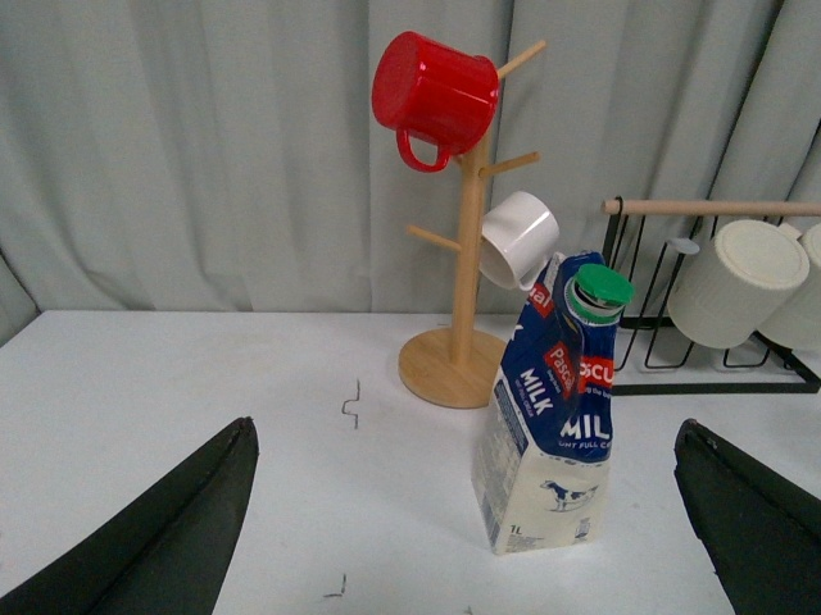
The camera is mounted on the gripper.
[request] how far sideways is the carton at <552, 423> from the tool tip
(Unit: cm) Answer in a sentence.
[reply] The side offset from the fingertips to the carton at <552, 423> works out to 7.5 cm to the right.
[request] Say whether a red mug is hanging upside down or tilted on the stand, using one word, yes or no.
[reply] Yes
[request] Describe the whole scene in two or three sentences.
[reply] A milk carton with a green cap stands on a white table, in front of a mug tree holding a red mug and a white mug. To the right, a black wire rack with a wooden rail holds more white cups, and a pale grey curtain hangs behind everything. Two dark gripper fingers reach in from the lower left and lower right.
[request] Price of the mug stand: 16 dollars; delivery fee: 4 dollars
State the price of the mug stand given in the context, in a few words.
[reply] 16 dollars
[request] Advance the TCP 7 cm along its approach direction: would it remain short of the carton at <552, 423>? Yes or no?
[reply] Yes.
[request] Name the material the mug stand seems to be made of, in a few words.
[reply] Light-coloured wood
